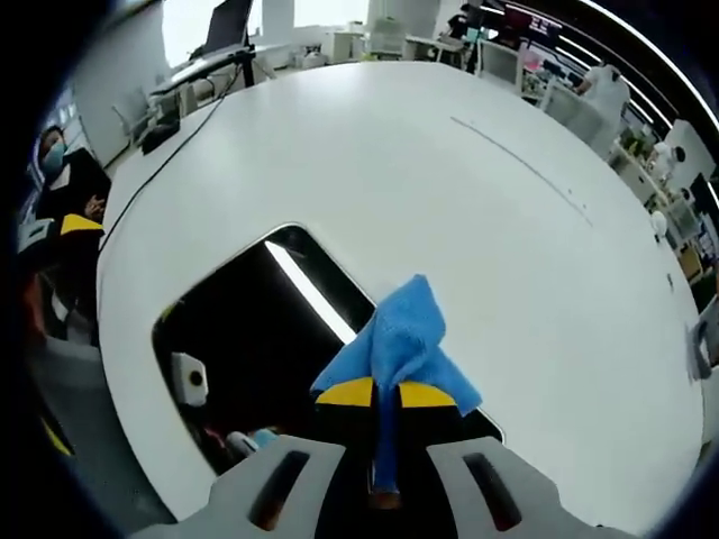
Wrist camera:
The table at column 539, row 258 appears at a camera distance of 0.19 m.
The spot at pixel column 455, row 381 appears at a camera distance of 0.11 m.
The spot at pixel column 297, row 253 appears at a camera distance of 0.17 m.
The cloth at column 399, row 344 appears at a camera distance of 0.11 m.
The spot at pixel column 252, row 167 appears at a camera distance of 0.22 m.
